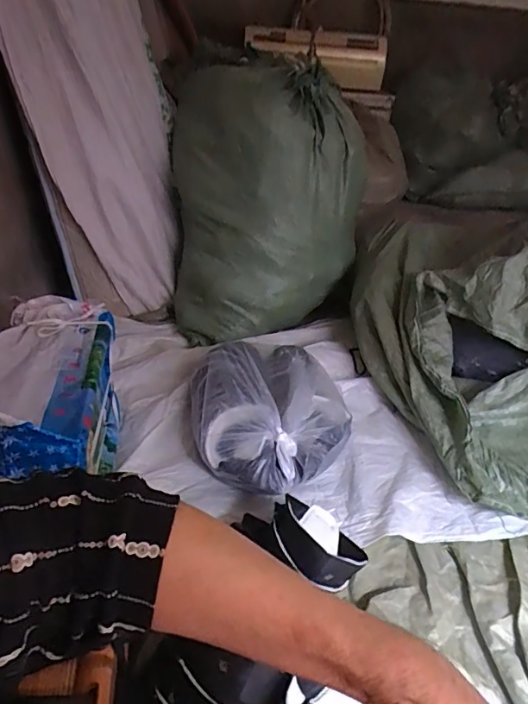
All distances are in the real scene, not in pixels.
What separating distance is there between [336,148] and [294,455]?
877 millimetres

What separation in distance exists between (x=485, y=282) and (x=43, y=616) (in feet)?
4.218

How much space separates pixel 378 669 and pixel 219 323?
1.267m

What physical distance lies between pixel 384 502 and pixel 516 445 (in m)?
0.478

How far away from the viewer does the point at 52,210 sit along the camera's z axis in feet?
4.173

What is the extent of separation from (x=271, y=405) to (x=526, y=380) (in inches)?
27.72

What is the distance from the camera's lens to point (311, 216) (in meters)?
1.445

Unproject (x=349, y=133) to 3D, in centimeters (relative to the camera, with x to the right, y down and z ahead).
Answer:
(24.2, -61.5, 135.8)

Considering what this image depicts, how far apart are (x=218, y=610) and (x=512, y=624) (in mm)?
827

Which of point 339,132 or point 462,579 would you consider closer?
point 462,579

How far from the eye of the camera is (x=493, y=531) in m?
1.009

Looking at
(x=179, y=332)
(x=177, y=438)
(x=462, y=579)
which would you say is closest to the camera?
(x=462, y=579)

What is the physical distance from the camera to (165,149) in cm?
134.9

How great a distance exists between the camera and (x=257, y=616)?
240 mm

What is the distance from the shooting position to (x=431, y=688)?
223mm

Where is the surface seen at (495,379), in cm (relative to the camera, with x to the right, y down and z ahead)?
(62.4, 7.3, 129.9)

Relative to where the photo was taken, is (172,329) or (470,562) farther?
(172,329)

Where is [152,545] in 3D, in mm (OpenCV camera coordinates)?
(-58, 100, 250)

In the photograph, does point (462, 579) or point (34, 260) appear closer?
point (462, 579)

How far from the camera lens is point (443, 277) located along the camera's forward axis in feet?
4.458

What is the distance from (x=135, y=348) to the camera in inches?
56.68

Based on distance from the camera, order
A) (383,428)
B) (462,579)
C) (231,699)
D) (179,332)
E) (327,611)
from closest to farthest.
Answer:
1. (327,611)
2. (231,699)
3. (462,579)
4. (383,428)
5. (179,332)

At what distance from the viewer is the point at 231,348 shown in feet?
3.963
